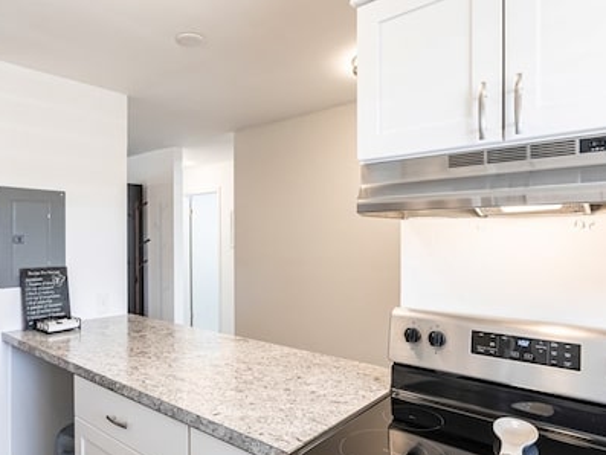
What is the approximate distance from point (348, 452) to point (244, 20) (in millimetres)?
1735

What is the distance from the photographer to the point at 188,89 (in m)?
2.82

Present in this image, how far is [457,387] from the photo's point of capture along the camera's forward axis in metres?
1.31

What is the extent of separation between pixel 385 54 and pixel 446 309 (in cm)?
79

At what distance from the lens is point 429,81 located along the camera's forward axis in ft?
3.97

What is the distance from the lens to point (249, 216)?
3.92 m

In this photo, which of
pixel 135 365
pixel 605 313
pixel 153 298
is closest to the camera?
pixel 605 313

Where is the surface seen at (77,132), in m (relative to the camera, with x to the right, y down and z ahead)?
(-1.38, -0.58, 2.59)

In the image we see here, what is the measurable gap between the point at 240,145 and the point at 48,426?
2613mm

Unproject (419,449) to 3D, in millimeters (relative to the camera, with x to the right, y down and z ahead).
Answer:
(272, 533, 1080)

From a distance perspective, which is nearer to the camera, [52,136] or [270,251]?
[52,136]

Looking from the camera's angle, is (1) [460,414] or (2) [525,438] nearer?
(2) [525,438]

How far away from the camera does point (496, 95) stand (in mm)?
1115

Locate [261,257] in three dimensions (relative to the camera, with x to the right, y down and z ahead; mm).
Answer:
(-373, 262, 3819)

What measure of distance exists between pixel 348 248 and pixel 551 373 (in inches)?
83.5

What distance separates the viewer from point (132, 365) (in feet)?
5.45

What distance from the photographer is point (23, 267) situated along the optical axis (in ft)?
7.58

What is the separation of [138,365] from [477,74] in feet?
4.90

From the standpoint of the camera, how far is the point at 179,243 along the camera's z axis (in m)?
4.79

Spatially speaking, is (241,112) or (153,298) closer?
(241,112)

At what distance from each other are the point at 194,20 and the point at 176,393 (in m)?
1.53

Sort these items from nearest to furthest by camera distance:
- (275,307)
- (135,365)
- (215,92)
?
(135,365), (215,92), (275,307)

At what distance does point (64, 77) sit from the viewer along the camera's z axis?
2.49m
